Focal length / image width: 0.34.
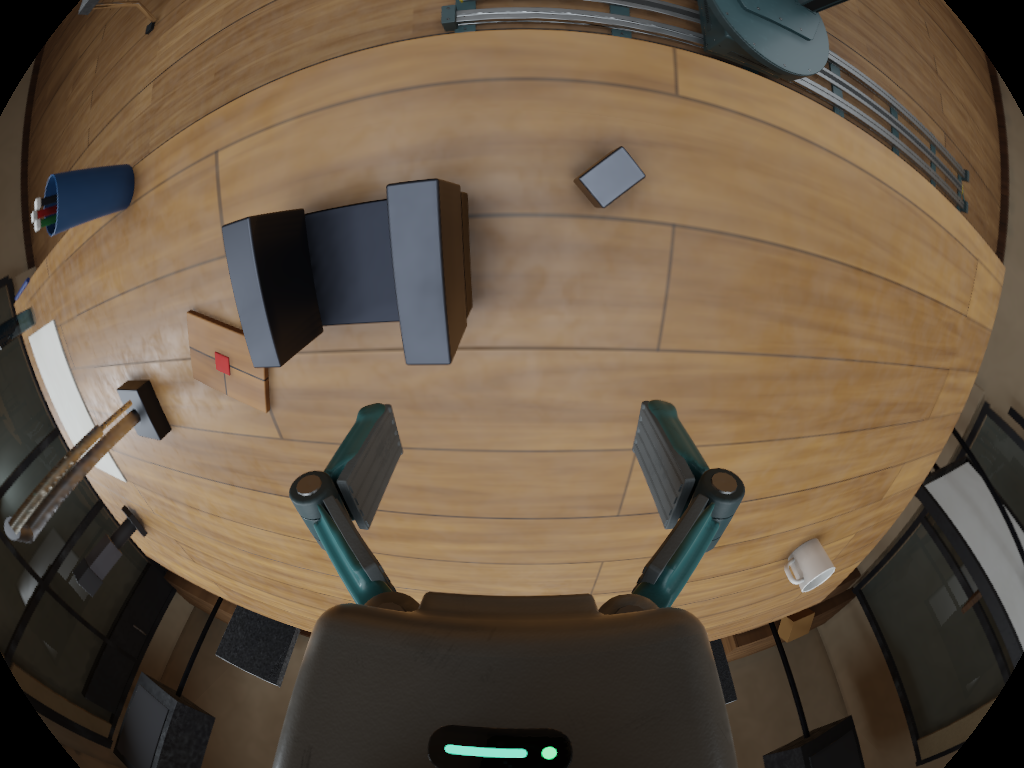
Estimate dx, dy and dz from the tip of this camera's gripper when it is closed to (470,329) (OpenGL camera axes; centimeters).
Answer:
(-3.9, 6.6, -17.3)

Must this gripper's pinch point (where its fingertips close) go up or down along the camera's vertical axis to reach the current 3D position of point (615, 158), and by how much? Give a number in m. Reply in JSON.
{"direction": "up", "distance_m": 0.179}

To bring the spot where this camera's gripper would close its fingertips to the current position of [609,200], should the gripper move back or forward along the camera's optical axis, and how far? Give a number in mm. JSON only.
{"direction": "forward", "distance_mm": 88}

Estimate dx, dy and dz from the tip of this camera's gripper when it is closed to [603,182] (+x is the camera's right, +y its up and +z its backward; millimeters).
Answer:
(64, 163, -81)

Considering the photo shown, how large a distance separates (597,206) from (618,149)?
0.049m

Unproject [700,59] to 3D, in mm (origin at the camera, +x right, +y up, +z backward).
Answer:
(162, 279, -173)

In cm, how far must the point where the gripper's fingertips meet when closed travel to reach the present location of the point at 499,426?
22.7

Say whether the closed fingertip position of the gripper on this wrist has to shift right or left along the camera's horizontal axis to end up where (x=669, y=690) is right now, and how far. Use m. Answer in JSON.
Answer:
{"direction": "right", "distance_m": 0.021}

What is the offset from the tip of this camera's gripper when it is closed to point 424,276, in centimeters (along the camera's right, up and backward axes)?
(-5.0, 7.7, -4.7)

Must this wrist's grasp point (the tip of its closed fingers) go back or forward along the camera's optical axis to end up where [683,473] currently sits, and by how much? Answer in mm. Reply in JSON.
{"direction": "back", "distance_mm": 44}

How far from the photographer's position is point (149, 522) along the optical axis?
0.629 metres

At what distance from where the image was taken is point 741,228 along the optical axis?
24.9 cm

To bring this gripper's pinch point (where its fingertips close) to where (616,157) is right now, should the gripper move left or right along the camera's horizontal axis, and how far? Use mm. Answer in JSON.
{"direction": "right", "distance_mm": 74}

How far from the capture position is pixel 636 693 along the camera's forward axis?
3.4 centimetres

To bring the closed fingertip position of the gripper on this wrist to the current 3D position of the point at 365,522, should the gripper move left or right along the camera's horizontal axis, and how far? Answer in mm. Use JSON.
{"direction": "left", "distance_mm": 50}

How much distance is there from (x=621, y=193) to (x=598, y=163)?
2.8 cm

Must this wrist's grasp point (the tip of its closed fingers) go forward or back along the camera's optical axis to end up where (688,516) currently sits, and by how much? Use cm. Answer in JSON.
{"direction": "back", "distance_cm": 5.7}

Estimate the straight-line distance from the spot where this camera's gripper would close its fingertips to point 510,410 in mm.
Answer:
215

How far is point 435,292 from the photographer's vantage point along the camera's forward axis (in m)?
0.187

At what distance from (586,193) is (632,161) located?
4.4 centimetres
